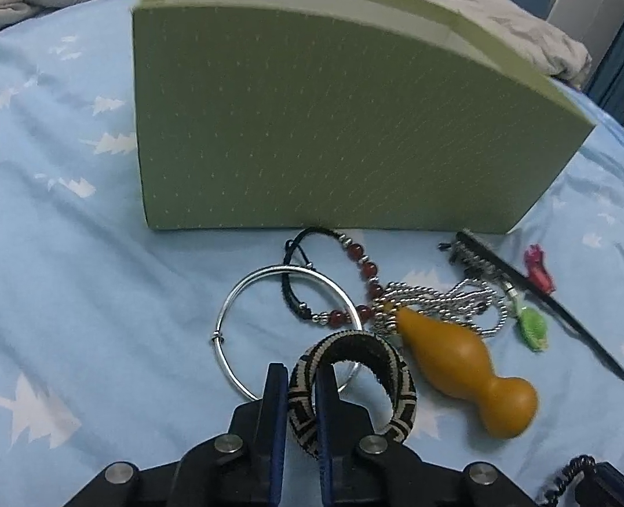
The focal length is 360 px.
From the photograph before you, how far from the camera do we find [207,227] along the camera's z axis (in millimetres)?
171

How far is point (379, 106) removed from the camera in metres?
0.138

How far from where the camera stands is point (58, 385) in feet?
0.357

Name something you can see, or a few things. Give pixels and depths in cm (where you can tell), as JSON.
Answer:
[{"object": "ball chain", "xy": [453, 298]}, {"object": "green clip", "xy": [534, 327], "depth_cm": 17.3}, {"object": "pink clip", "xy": [538, 266], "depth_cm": 20.3}, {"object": "black-and-cream patterned bangle", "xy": [383, 362]}, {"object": "red bead bracelet", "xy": [369, 269]}, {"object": "black comb", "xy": [569, 321], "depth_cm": 18.8}]

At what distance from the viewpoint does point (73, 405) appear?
0.348 ft

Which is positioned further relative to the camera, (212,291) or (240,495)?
(212,291)

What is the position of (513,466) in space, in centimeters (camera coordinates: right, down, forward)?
(9.4, 9.5, 12.4)

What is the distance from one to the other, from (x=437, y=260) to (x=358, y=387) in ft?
0.306

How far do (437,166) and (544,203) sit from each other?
17.9 cm

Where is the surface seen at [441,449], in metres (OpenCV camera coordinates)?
(0.056, 0.082, 0.128)

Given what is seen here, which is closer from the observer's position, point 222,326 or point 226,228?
point 222,326

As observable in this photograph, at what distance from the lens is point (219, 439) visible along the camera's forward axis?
0.246ft

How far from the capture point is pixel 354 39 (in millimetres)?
113

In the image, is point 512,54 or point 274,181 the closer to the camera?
point 274,181

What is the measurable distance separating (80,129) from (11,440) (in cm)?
20.6

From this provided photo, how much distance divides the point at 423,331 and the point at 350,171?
0.079m

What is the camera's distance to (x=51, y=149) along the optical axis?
7.43 inches

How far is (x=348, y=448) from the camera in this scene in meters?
0.076
